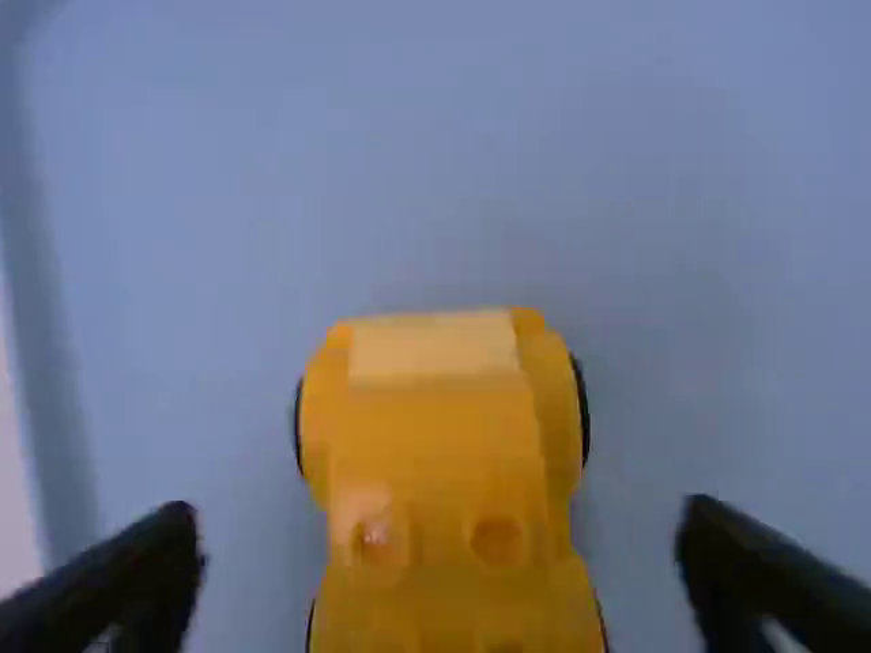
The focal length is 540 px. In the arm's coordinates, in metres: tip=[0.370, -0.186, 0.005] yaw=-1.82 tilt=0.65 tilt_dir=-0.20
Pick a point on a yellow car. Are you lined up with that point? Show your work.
Yellow car: at (440, 437)
Where the gripper would land if lowered straight down: (441, 528)
Offset right in the picture ≈ 0.001 m
Offset up in the picture ≈ 0.016 m
Picture right, in the arm's axes = (cos(yaw), sin(yaw)) = (cos(-1.82), sin(-1.82)) = (-0.247, -0.969)
Picture up, in the arm's axes = (-sin(yaw), cos(yaw)) = (0.969, -0.247)
Move = offset right * picture right + offset up * picture up = 0.001 * (-0.247, -0.969) + 0.016 * (0.969, -0.247) = (0.015, -0.005) m
Goal = tip + move = (0.370, -0.186) + (0.015, -0.005) = (0.385, -0.191) m
Length of the move = sqrt(0.015^2 + (-0.005)^2) = 0.016 m
Lined up (within 0.02 m)? 0.016 < 0.02, so yes
